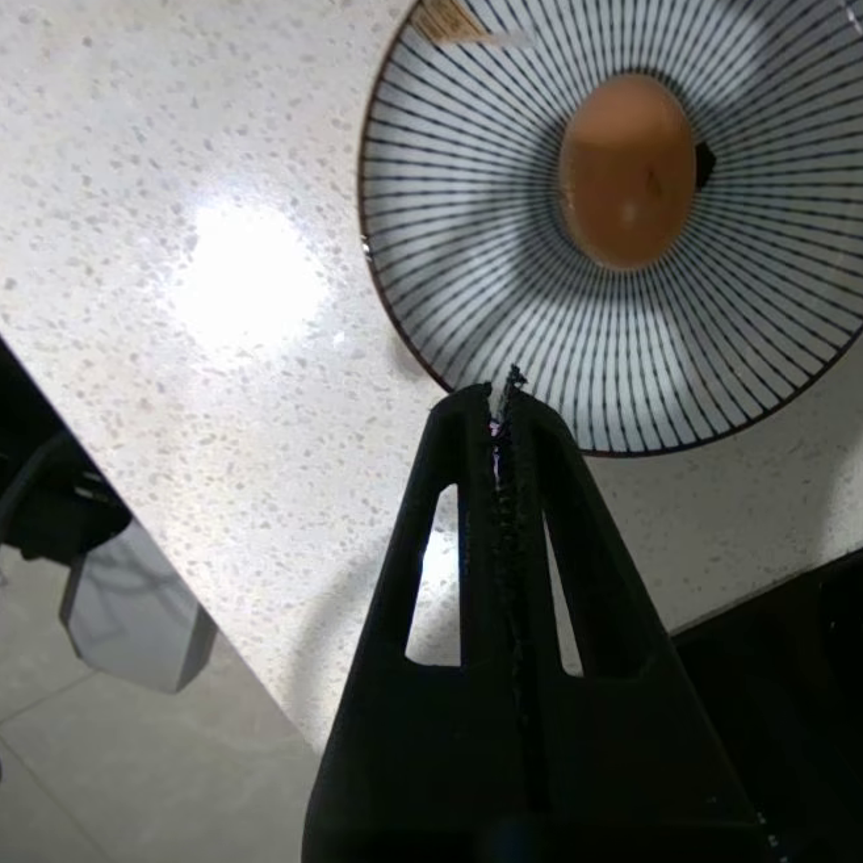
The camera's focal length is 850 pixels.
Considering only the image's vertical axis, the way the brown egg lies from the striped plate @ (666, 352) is up.
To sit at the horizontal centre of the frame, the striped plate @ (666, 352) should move left.
